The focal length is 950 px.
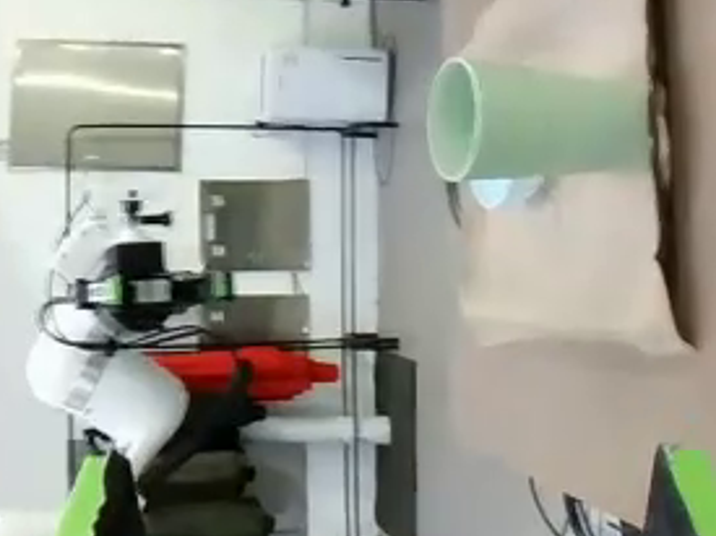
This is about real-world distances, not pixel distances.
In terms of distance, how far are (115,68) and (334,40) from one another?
1040 millimetres

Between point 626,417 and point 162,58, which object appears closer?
point 626,417

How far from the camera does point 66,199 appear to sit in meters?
4.165

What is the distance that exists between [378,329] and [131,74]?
5.459ft

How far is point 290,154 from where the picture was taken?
437.6 cm

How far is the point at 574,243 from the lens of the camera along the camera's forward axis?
2.634 feet

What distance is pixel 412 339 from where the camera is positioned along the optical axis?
13.122ft

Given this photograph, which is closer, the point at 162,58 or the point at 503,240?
the point at 503,240

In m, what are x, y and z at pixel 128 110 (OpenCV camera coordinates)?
(-1.056, -0.718, 4.218)

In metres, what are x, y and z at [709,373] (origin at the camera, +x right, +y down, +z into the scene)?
(0.243, 0.075, 0.622)

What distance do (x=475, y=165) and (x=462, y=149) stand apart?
0.072ft

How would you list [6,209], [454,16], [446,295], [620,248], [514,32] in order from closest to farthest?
[620,248]
[514,32]
[454,16]
[446,295]
[6,209]

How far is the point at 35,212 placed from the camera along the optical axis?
4137 mm

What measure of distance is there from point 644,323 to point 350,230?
3.801 metres

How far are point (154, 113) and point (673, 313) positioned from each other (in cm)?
383.7

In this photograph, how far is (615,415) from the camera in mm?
746

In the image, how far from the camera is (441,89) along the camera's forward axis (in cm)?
68.0

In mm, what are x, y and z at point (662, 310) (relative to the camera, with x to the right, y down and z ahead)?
(213, 31, 637)

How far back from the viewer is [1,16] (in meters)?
4.084

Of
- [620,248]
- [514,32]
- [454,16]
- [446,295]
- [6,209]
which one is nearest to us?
[620,248]

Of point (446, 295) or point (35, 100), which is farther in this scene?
point (35, 100)

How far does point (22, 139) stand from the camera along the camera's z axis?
4.122 m

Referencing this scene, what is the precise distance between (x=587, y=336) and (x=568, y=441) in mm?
131
